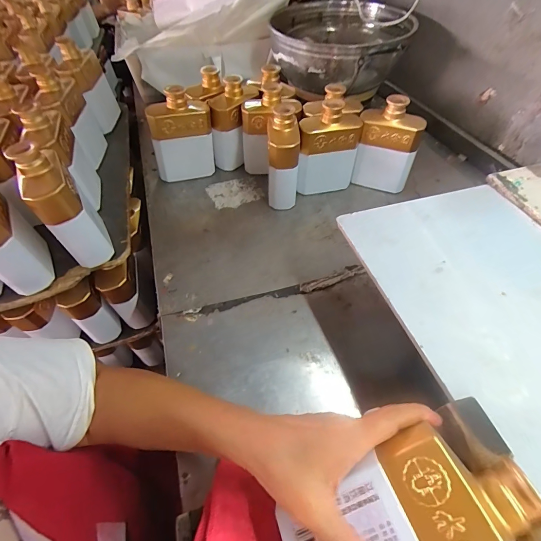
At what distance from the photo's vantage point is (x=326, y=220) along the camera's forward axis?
1.963ft

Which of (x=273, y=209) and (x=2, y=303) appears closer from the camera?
(x=2, y=303)

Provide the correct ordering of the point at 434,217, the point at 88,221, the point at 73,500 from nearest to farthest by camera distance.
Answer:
1. the point at 73,500
2. the point at 434,217
3. the point at 88,221

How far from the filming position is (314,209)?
0.619 metres

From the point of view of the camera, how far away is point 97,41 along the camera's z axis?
1543mm

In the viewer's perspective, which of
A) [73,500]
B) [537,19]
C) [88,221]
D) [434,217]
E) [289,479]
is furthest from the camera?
[537,19]

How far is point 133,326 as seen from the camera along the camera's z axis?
61.2 centimetres

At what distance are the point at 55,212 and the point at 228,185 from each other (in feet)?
1.085

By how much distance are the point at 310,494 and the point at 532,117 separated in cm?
71.2

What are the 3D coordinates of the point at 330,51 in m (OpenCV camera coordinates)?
(0.117, -0.430, 0.623)

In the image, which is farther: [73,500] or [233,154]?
[233,154]

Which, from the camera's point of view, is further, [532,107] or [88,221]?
[532,107]

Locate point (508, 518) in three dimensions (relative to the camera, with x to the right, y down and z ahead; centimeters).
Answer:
(14.4, 15.0, 19.2)

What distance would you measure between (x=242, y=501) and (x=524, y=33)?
0.800m

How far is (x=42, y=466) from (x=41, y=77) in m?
0.683

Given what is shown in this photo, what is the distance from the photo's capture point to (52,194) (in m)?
0.405

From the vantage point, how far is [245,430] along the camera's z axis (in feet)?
0.806

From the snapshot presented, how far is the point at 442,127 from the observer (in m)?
0.746

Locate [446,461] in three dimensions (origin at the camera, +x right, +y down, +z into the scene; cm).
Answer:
(11.4, 12.4, 20.6)

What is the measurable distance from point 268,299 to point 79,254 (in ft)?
0.956

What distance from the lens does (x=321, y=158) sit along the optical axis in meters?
0.580

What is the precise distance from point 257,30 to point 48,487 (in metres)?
0.930

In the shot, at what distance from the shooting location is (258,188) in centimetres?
65.1
